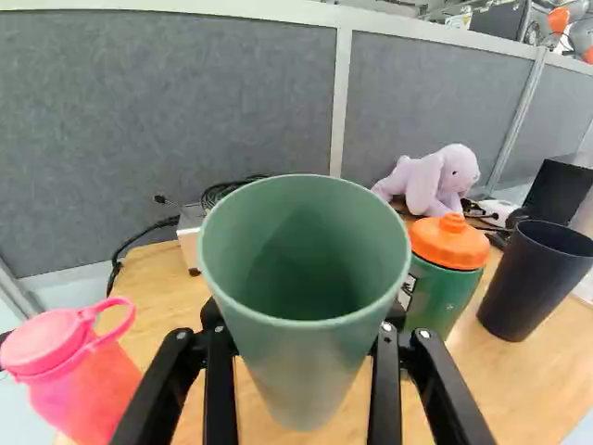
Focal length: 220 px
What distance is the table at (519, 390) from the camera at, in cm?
Roughly 27.8cm.

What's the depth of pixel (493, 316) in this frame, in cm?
Close to 33.8cm.

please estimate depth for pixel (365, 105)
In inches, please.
I'd say 25.1in.

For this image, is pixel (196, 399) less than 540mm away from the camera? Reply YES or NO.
YES.

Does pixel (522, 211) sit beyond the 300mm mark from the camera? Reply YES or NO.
YES.

